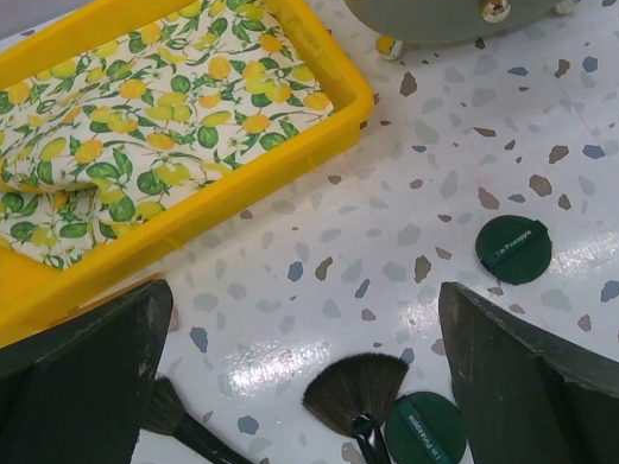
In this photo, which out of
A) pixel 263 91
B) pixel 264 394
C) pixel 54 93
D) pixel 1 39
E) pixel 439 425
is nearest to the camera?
pixel 439 425

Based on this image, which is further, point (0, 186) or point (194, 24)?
point (194, 24)

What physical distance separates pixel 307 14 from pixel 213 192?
164mm

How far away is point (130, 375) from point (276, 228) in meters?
0.26

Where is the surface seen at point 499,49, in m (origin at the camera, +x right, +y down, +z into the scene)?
(0.165, -0.158, 0.387)

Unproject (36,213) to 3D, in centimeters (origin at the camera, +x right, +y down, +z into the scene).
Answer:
(-24.3, -1.7, 42.0)

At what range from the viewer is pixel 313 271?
14.11 inches

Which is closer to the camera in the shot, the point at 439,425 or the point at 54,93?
the point at 439,425

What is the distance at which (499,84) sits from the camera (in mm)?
376

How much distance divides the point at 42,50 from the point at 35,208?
5.71 inches

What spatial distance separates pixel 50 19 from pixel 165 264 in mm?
375

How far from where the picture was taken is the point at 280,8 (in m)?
0.40

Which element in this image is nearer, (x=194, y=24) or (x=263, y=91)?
(x=263, y=91)

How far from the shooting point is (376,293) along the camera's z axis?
34.2 cm

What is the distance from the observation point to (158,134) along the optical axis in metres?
0.38

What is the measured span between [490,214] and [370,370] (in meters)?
0.15

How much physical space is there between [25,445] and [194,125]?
33.2 cm

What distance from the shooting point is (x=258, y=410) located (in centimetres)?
33.4

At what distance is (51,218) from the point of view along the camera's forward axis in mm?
417

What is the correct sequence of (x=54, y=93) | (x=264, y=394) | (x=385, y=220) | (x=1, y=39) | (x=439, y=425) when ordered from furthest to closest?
(x=1, y=39)
(x=54, y=93)
(x=385, y=220)
(x=264, y=394)
(x=439, y=425)

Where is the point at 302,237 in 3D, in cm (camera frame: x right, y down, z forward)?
(-0.5, 0.4, 36.9)

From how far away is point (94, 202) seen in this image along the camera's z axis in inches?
13.95

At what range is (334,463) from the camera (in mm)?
312
